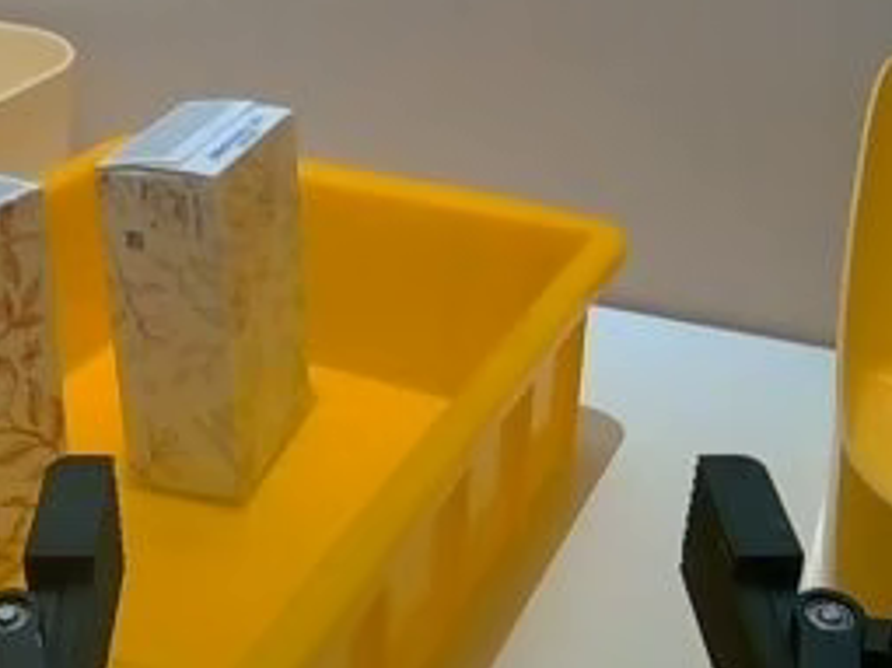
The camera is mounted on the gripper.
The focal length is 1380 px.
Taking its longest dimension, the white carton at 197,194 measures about 11.1 centimeters.
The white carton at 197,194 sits 35.1 centimeters from the camera.
